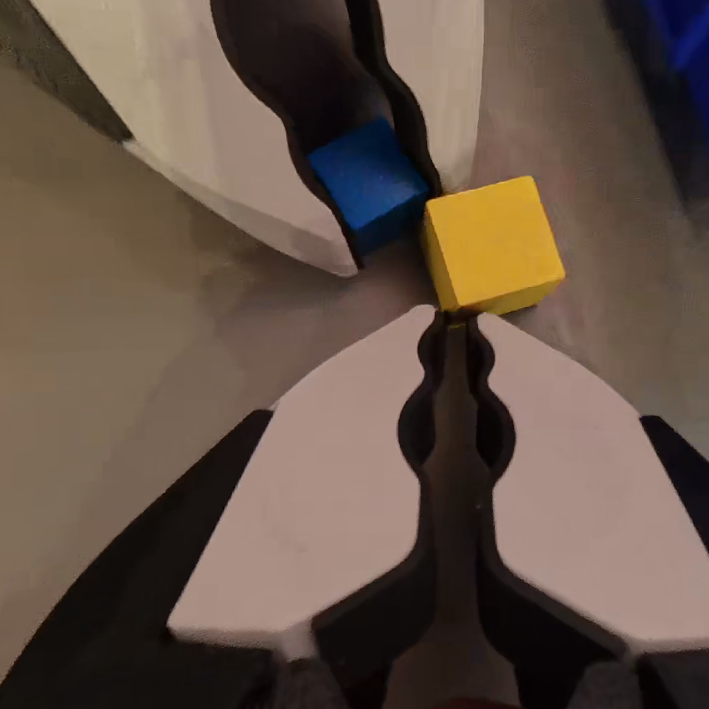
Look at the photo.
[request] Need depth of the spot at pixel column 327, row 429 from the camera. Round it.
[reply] About 0.09 metres from the camera.
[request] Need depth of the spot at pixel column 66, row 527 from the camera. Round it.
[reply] About 0.15 metres from the camera.
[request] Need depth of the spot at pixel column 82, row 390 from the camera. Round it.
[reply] About 0.15 metres from the camera.
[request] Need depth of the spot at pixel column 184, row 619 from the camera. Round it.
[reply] About 0.07 metres from the camera.
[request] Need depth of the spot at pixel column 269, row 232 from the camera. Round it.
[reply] About 0.13 metres from the camera.
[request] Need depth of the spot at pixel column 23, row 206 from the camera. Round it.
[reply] About 0.16 metres from the camera.
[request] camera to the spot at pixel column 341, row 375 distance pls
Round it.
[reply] Roughly 0.11 metres.
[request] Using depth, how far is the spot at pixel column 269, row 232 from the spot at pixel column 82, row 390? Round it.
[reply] Roughly 0.06 metres in a straight line.
